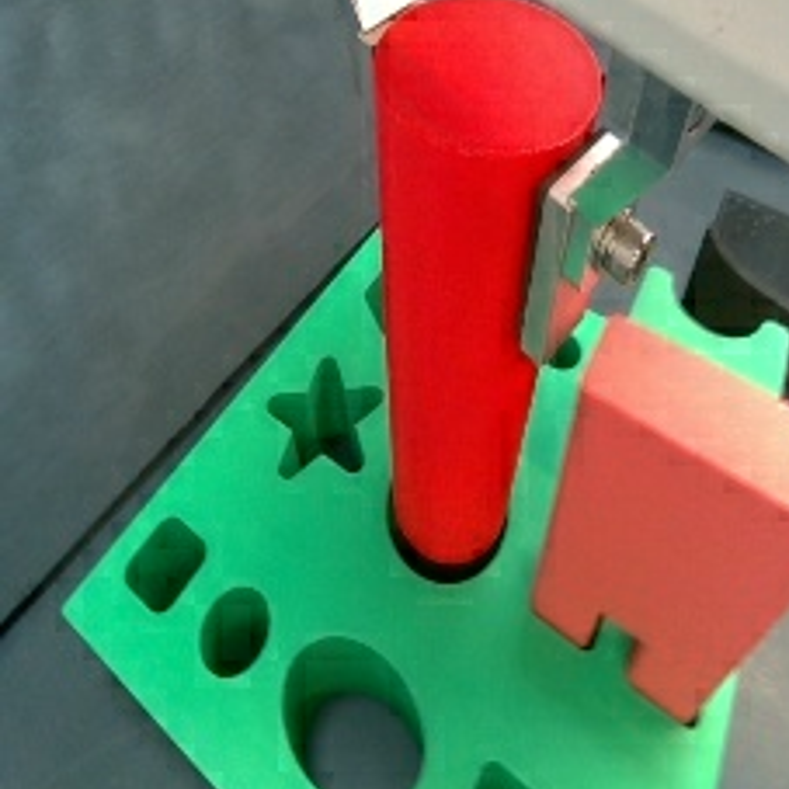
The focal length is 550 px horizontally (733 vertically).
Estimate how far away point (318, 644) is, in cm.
20.9
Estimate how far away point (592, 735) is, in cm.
18.7
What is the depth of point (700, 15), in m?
0.062
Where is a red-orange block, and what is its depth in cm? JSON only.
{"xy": [696, 505], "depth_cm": 13.5}
